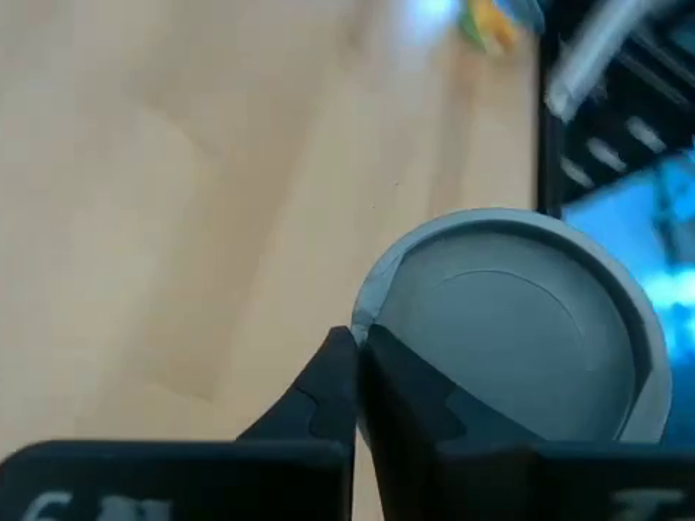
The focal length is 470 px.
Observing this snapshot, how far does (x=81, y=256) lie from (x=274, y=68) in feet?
0.56

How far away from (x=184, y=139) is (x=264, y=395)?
0.14 m

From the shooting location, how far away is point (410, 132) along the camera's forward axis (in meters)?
0.34

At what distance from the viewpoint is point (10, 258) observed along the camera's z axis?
18.7cm

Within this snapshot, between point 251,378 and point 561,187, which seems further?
point 561,187

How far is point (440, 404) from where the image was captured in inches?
2.73

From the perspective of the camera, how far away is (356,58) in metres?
0.34

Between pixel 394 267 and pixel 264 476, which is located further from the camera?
pixel 394 267

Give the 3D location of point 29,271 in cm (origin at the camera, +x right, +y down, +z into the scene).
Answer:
(-13.6, 0.5, 18.9)

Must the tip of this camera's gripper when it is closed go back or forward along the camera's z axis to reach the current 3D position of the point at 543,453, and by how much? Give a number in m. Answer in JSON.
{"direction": "back", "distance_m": 0.073}

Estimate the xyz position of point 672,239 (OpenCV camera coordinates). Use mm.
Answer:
(1514, -97, 2310)

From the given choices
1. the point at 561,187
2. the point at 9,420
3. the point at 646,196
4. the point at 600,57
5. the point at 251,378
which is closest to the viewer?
the point at 9,420

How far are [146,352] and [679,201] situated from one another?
287.2cm

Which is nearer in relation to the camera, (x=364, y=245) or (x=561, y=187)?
(x=364, y=245)

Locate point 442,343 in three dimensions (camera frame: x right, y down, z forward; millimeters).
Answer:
(23, 21, 119)

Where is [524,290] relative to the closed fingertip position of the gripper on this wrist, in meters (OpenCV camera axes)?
(0.044, -0.013, 0.014)

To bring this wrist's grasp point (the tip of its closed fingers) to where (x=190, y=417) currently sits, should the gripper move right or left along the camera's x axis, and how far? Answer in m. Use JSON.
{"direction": "left", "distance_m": 0.071}

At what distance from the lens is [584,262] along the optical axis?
0.408ft

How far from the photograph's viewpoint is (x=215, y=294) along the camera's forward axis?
0.23 meters

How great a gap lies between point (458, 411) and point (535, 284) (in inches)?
2.66

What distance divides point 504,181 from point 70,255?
304mm

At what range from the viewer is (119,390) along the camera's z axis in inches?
7.52

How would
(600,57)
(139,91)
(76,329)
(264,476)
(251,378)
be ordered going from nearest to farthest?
(264,476), (76,329), (251,378), (139,91), (600,57)

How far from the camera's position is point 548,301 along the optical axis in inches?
4.87

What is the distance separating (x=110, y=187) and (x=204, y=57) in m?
0.11

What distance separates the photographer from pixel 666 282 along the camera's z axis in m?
2.16

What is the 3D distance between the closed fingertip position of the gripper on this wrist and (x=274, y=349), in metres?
0.13
